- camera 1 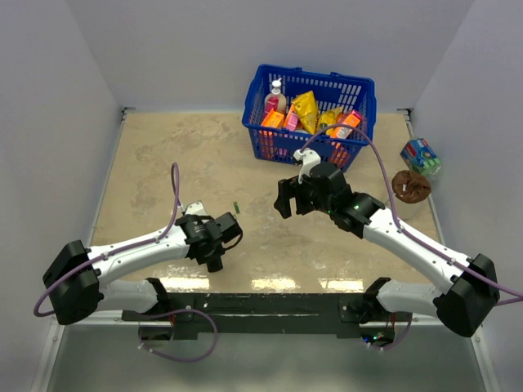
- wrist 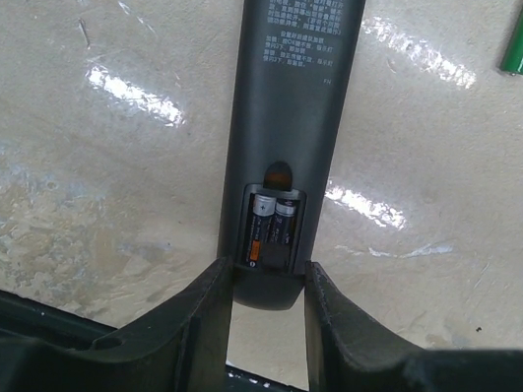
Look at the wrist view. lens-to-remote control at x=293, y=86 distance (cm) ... 15.5
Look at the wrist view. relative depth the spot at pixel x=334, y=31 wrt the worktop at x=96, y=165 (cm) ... -3.8
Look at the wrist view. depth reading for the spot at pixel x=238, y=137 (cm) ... 16.3
